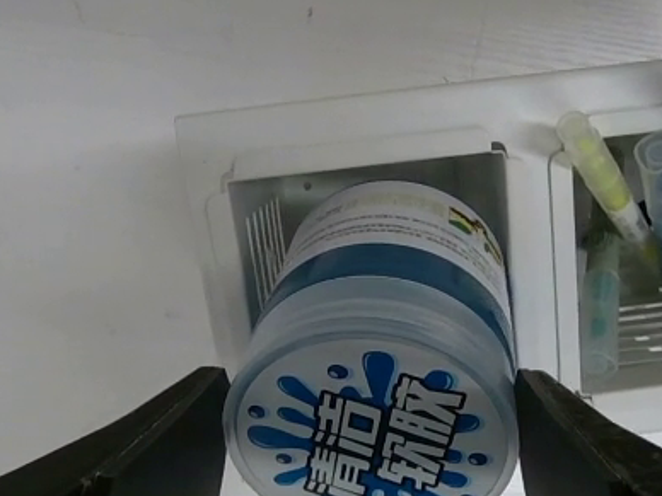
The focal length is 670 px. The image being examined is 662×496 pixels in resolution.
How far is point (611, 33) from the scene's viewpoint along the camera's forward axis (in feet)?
0.948

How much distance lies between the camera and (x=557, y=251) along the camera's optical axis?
17.7 cm

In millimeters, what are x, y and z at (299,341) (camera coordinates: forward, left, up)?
(125, 6, -18)

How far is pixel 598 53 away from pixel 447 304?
206mm

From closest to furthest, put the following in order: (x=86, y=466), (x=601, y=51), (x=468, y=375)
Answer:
(x=86, y=466) < (x=468, y=375) < (x=601, y=51)

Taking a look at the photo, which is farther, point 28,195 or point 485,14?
point 28,195

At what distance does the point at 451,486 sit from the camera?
133 millimetres

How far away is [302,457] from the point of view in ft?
0.445

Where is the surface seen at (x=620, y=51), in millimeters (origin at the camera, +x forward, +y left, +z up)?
(290, -127, 86)

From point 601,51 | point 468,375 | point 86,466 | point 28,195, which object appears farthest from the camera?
point 28,195

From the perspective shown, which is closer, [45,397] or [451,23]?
[451,23]

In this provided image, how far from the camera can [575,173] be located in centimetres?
18.7

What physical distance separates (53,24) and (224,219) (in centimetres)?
17.2

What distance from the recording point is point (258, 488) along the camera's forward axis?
14.1 cm

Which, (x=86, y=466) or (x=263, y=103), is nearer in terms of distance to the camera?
(x=86, y=466)

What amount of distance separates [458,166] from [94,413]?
23.8cm

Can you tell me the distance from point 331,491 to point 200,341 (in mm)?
200

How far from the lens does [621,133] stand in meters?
0.178

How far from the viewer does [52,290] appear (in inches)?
12.93

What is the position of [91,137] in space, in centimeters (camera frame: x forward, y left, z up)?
(31.4, 10.6, 4.8)

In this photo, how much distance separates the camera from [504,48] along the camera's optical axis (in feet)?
0.965

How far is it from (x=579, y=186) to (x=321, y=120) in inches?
3.01

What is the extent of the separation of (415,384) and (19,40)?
0.860 feet
